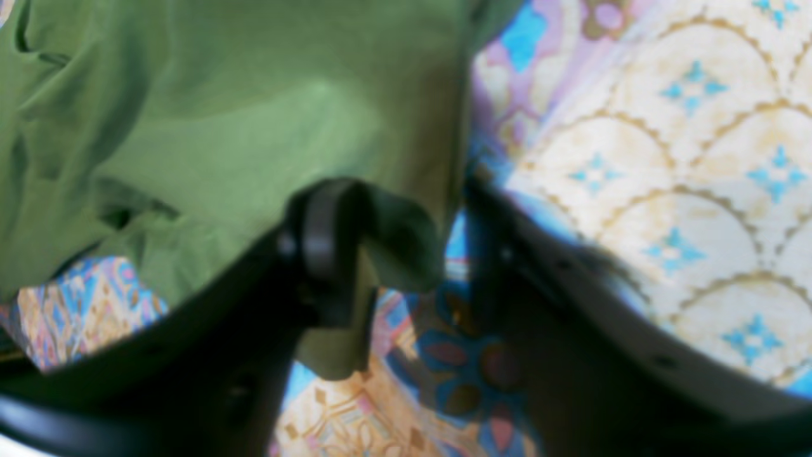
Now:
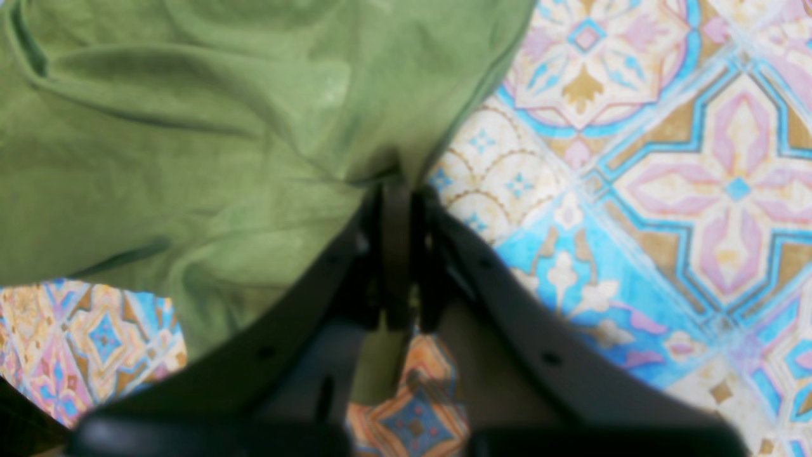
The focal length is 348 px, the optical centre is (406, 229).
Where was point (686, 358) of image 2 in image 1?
out of view
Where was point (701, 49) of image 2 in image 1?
out of view
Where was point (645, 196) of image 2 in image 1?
out of view
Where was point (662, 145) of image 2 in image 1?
out of view
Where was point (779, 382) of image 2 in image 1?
out of view
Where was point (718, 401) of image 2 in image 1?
out of view
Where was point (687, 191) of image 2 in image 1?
out of view
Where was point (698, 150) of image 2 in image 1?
out of view
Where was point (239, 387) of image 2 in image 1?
on the gripper
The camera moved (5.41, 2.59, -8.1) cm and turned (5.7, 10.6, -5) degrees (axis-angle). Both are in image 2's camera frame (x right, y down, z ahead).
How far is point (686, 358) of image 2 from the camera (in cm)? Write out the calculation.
Match in image 1: out of view, so can't triangulate
Depth by eye ~ 14.5 cm
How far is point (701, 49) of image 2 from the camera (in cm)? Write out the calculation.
Match in image 1: out of view, so can't triangulate
Depth by eye ~ 14.0 cm
